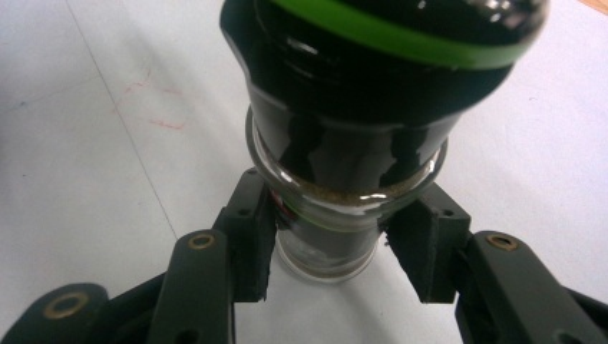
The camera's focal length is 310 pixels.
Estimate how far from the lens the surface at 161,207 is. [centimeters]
14.1 cm

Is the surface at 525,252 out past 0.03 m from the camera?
Yes

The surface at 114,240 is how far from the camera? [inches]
5.2 in

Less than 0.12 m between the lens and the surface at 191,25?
No

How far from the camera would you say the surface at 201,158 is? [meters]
0.153 m

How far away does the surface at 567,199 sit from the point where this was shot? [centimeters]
14.0 cm

